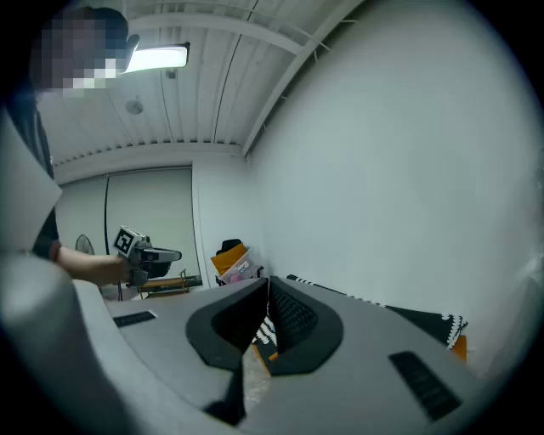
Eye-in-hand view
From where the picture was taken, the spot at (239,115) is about 1.66 m away.
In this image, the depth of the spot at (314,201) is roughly 1.13 m.
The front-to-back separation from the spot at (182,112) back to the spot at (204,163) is 0.80 m.
